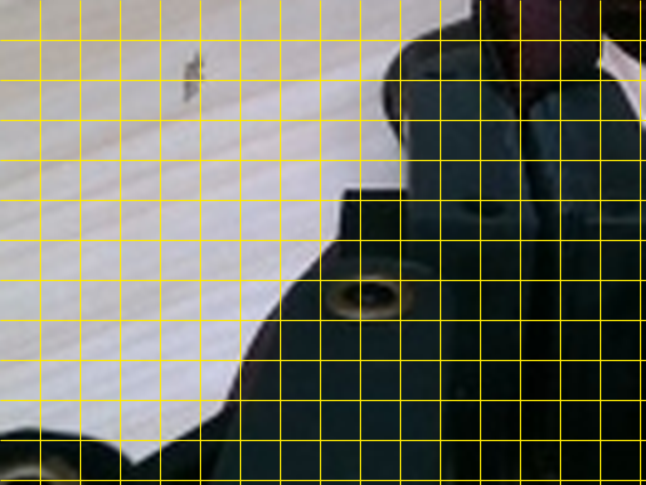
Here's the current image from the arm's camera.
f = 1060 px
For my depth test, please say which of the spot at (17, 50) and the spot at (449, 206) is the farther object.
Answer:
the spot at (17, 50)
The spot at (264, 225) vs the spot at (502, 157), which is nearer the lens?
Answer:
the spot at (502, 157)
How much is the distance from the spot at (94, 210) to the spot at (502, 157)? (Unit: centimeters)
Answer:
22 cm
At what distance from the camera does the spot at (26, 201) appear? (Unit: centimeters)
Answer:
30 cm
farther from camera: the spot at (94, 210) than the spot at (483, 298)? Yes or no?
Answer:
yes
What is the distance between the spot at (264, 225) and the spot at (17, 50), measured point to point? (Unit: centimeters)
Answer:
10 cm
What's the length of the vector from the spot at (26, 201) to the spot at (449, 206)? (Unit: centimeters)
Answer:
24 cm
